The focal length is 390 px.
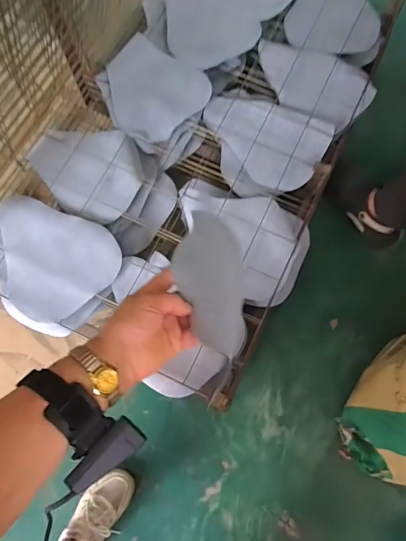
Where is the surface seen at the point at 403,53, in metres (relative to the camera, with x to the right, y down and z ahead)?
(0.738, -0.798, 1.450)

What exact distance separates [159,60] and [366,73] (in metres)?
0.56

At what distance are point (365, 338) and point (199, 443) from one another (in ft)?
1.72

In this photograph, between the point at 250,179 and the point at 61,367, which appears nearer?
the point at 61,367

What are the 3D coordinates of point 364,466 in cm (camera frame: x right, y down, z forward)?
(39.3, 47.9, 96.1)

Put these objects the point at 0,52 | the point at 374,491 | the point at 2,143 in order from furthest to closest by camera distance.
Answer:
1. the point at 374,491
2. the point at 2,143
3. the point at 0,52

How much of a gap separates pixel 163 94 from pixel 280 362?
76.9cm

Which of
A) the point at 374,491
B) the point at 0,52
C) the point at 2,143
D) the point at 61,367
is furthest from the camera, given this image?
the point at 374,491

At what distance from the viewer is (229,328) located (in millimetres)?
844

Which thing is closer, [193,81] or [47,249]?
[47,249]

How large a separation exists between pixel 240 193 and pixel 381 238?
429mm

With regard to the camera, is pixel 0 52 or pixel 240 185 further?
pixel 240 185

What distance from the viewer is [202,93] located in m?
1.02

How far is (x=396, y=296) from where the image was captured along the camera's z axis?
1088 millimetres

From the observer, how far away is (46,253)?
34.61 inches

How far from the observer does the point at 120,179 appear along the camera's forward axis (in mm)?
960

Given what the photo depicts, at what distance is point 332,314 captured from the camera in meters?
1.09

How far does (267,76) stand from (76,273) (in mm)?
750

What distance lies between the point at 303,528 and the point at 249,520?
0.14m

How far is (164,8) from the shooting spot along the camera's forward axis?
3.577ft

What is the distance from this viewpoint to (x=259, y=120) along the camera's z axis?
1.01 metres

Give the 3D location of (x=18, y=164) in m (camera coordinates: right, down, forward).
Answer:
(-0.461, -0.266, 0.984)

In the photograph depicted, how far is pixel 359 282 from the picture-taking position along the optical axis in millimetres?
1109
